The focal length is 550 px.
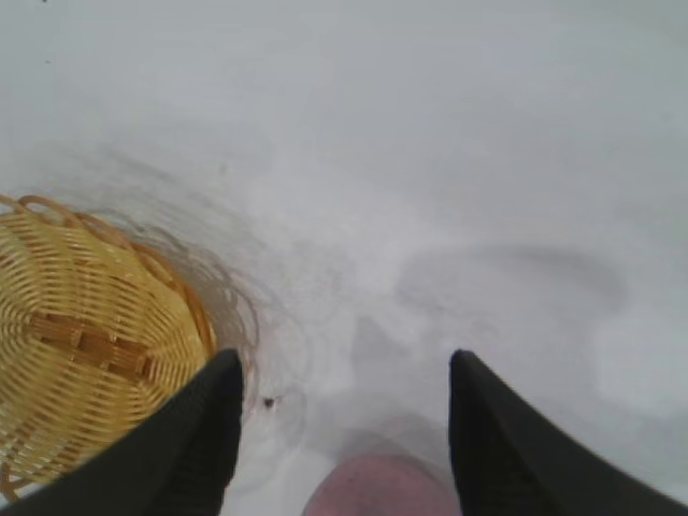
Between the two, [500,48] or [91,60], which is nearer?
[500,48]

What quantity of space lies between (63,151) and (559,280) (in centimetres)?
25.0

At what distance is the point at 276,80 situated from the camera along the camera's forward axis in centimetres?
26.4

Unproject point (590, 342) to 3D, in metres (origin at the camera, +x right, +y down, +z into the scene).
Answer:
(0.092, 0.036, 0.211)

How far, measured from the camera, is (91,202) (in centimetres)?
28.0

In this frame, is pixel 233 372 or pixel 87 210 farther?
pixel 87 210

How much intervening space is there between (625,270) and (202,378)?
0.562 ft

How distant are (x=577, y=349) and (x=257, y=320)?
0.437ft

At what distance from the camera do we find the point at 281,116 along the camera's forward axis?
0.260 meters

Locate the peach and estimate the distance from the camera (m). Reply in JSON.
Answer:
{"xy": [382, 489], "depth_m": 0.214}

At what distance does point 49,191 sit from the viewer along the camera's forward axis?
0.287 m

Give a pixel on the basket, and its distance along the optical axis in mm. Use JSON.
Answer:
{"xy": [91, 356], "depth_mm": 261}

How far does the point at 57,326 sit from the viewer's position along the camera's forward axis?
0.267 meters

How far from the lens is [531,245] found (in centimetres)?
22.2

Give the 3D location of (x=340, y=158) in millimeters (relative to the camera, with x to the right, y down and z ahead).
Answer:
(-3, -40, 249)

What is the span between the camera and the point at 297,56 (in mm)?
263

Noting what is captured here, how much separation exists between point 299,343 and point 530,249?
0.344 feet

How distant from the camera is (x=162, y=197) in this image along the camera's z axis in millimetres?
270

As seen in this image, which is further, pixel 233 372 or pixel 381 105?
pixel 381 105
